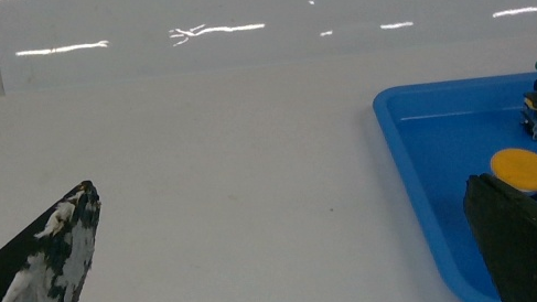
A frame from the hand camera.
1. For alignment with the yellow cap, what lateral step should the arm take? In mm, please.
Right: 187 millimetres
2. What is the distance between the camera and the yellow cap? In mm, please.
About 304 millimetres
